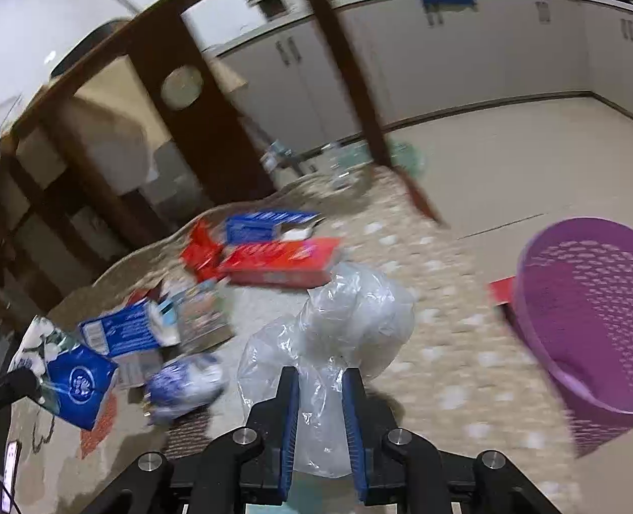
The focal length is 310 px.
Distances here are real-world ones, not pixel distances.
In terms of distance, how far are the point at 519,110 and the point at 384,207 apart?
1.65m

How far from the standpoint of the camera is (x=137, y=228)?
40.3 centimetres

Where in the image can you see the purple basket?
[610, 321]

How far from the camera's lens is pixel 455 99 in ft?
4.63

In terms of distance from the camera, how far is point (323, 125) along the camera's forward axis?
1505 mm

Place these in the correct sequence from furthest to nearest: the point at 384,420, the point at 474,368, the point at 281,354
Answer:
the point at 474,368 > the point at 281,354 > the point at 384,420

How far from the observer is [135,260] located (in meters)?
0.41

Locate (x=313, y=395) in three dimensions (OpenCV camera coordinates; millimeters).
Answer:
(-1, 51, 108)

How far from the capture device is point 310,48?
1222mm

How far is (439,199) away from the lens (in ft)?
3.29

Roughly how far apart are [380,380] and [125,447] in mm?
256

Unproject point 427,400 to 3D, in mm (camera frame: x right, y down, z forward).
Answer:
(70, 87, 168)

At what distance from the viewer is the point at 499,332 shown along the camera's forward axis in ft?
0.58

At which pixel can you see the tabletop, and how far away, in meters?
(449, 351), 0.186 meters

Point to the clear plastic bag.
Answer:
(343, 316)

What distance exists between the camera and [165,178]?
59.00 inches

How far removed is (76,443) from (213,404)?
23.6cm

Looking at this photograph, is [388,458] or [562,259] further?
[562,259]

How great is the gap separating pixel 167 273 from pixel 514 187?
106.6 centimetres

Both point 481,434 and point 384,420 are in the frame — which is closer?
point 384,420
